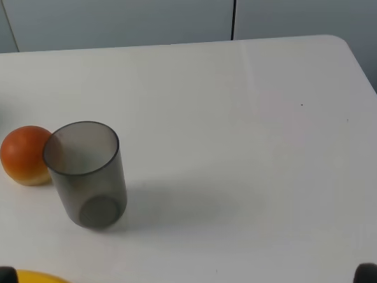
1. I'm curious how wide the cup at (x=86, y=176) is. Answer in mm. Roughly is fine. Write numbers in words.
sixty-seven millimetres
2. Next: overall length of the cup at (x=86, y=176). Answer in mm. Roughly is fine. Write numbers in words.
one hundred eleven millimetres
